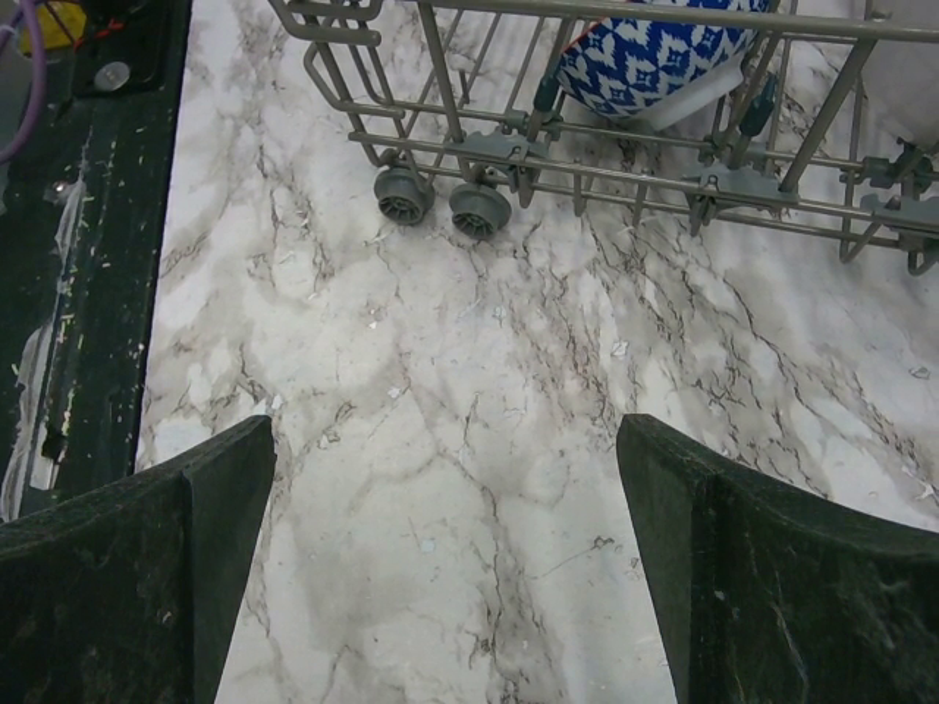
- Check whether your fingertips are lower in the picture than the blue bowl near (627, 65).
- Yes
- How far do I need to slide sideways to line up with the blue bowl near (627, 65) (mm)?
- Right by 80mm
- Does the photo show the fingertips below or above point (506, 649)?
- Above
